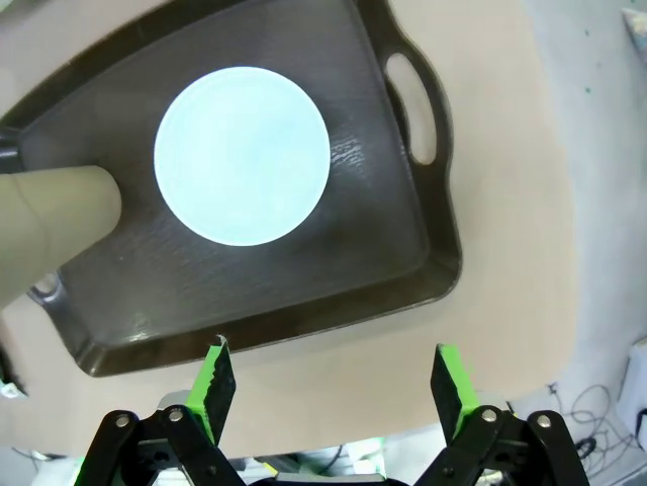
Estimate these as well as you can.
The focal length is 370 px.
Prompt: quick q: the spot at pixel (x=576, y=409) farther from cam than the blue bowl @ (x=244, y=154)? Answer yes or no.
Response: Yes.

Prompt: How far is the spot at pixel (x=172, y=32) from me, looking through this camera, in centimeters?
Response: 23.8 centimeters.

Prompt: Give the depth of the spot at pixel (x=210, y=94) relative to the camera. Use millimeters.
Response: 210 millimeters.

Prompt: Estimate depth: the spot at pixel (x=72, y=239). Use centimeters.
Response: 21.2 centimeters.

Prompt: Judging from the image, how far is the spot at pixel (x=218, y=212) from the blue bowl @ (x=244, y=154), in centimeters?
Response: 4.0 centimeters.

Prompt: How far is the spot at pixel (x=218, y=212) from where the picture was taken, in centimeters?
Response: 23.0 centimeters.

